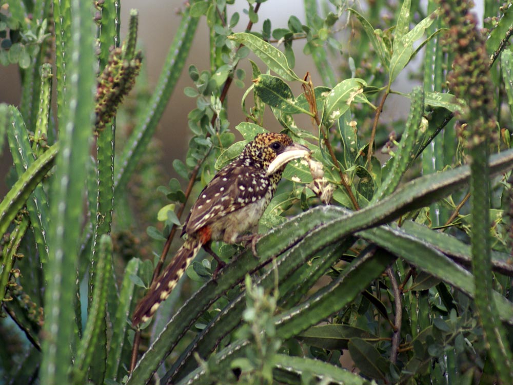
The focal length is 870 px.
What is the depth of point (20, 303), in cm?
59.6
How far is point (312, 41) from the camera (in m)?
0.621
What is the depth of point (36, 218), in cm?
55.6
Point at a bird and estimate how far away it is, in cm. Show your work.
Position in the image: (225, 209)
Endpoints: (132, 322), (287, 135)
Size in pixels = sqrt((287 - 132)**2 + (322 - 135)**2) = 243 px
Actual size ~ 16.1 cm
Distance from the camera = focal length * actual size / size in pixels = 870 * 16.1 / 243 = 57.6 cm
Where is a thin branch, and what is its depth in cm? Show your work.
Position in the image: (324, 135)
Endpoints: (304, 78), (355, 209)
Size in pixels = sqrt((355 - 304)**2 + (209 - 78)**2) = 141 px
Actual size ~ 8.5 cm
Distance from the camera = focal length * actual size / size in pixels = 870 * 8.5 / 141 = 52.4 cm
